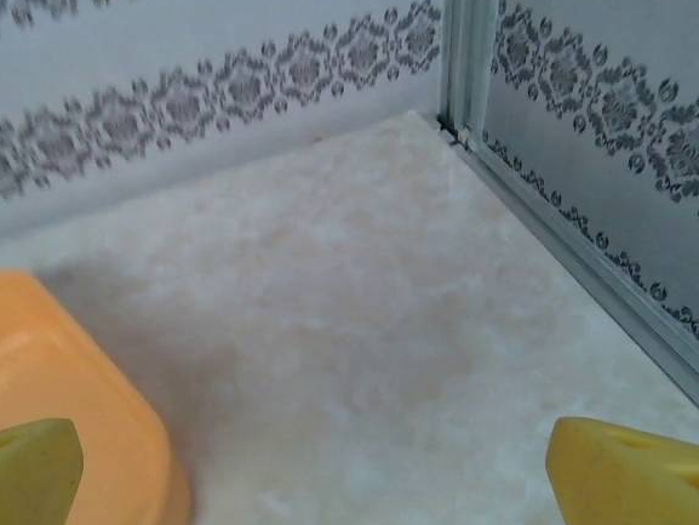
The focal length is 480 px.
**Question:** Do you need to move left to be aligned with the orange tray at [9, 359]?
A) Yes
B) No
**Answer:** A

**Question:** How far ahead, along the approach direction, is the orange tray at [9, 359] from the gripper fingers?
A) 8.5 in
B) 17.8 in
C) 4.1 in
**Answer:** A

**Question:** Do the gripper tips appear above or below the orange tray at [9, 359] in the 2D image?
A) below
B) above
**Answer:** A

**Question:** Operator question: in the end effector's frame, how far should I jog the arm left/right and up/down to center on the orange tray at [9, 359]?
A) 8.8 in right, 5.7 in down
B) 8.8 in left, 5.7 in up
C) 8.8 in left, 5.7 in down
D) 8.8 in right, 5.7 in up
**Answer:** C

